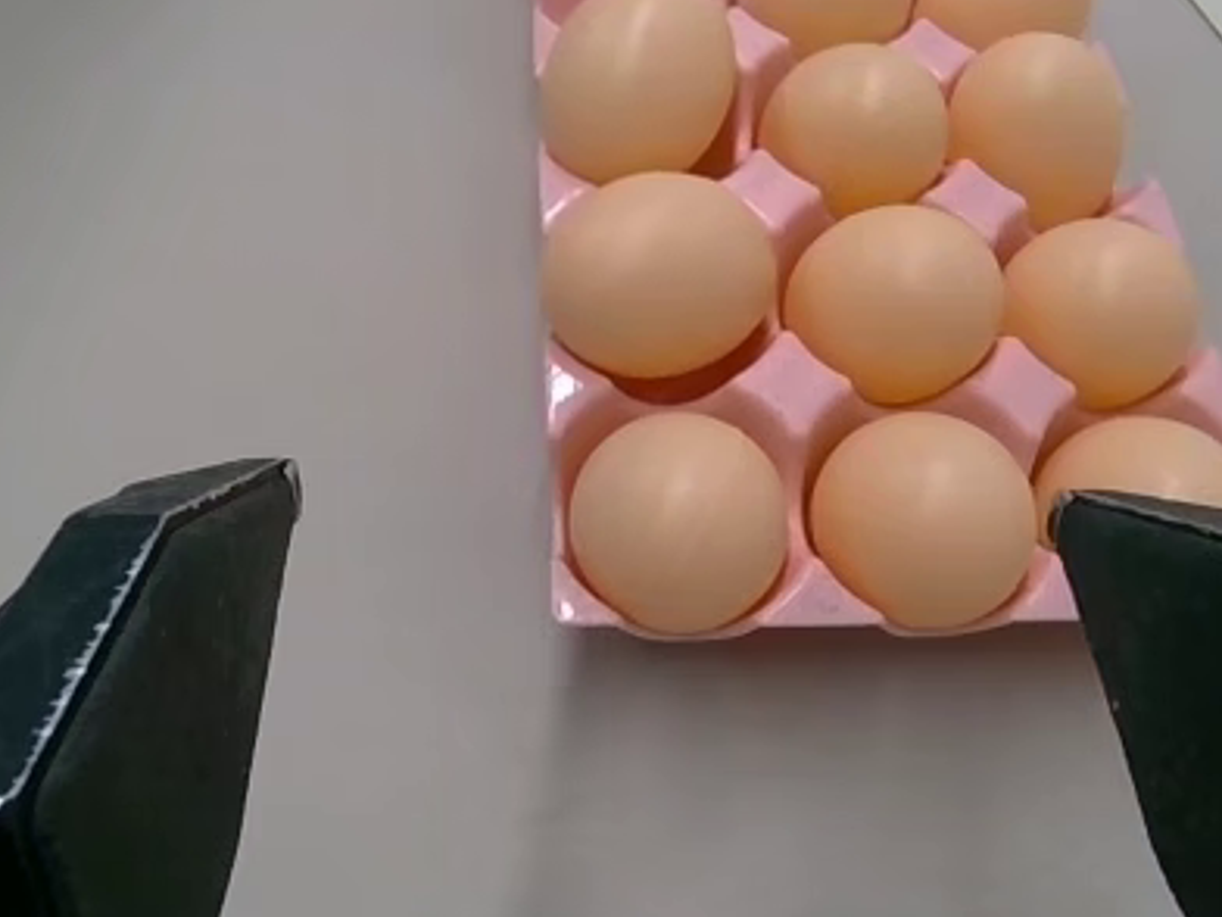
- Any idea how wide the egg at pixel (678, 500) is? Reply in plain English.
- Best guess: 3.8 centimeters.
